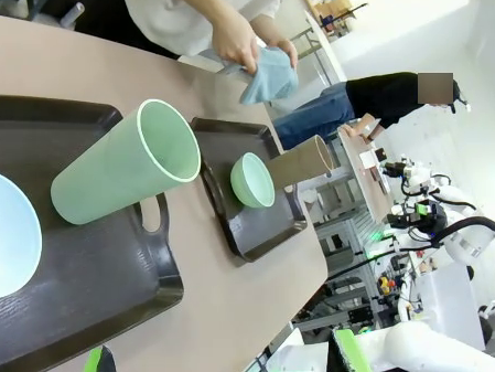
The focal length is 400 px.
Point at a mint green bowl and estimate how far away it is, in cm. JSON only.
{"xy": [251, 181], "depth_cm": 79.6}
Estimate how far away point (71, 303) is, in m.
0.432
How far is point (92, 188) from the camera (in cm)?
40.2
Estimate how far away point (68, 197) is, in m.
0.427
